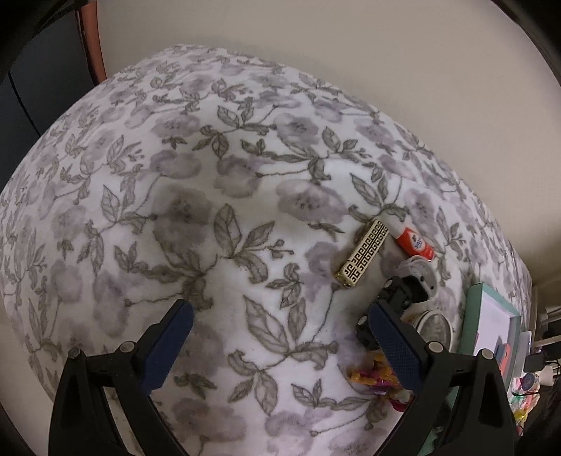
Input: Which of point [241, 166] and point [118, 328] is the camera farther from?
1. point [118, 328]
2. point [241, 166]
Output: 2. point [241, 166]
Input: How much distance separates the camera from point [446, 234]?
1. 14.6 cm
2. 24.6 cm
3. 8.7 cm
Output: 2. 24.6 cm
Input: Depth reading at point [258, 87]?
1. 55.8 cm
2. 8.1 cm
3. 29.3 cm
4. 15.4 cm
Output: 3. 29.3 cm
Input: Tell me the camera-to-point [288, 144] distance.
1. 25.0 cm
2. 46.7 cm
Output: 1. 25.0 cm
